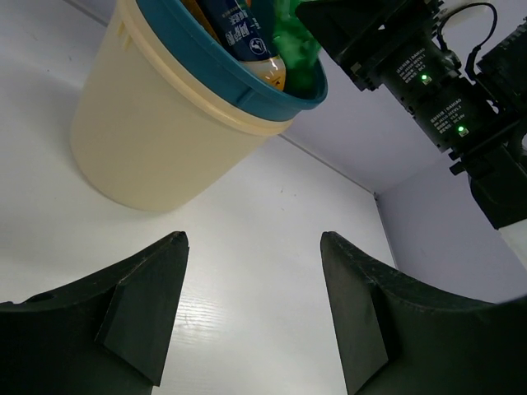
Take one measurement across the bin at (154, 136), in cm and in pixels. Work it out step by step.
True size: about 18.6 cm
Opposite edges: (88, 78), (233, 165)
Size in pixels = sqrt((233 - 88)^2 + (165 - 78)^2) = 169 px
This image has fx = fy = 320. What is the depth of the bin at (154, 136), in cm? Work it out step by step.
Depth = focal length * true size / size in pixels = 320 * 18.6 / 169 = 35.2 cm
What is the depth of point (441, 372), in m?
0.054
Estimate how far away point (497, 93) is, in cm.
26.4
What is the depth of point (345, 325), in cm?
10.8
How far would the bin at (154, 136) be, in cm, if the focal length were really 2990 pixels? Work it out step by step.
Depth = focal length * true size / size in pixels = 2990 * 18.6 / 169 = 329.1 cm
